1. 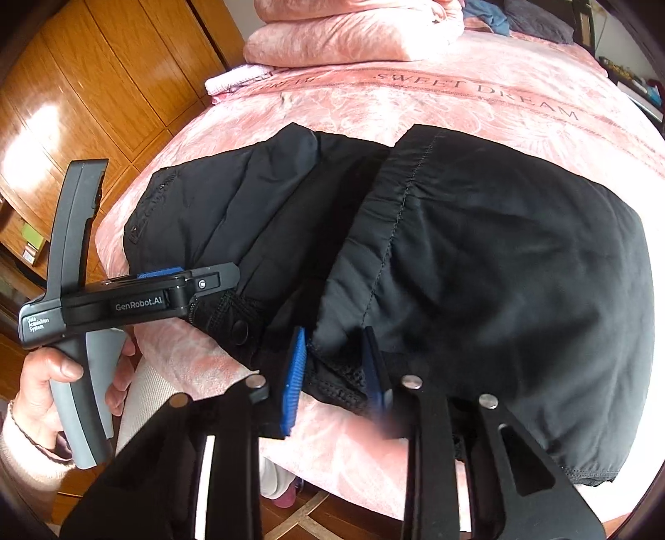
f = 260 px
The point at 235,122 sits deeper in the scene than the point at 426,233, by 0.355 m.
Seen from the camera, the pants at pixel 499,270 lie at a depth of 0.113 m.
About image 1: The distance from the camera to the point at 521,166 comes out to 0.128 m.
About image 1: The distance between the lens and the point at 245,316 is 0.171 m.
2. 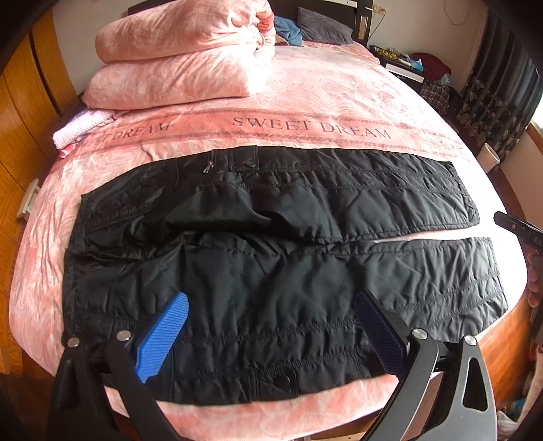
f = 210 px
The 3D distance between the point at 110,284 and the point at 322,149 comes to 0.442 m.
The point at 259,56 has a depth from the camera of 0.572 m.
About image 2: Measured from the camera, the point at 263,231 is 0.274 m away.
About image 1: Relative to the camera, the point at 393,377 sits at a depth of 0.080 m.
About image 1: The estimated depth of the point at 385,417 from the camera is 0.067 m.
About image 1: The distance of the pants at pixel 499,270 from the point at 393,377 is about 0.082 m.
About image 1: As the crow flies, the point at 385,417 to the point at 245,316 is 0.131 m.
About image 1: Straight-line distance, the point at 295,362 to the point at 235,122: 0.588 m.
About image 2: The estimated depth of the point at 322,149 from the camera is 0.382 m.
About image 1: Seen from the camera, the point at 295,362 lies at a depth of 0.092 m.
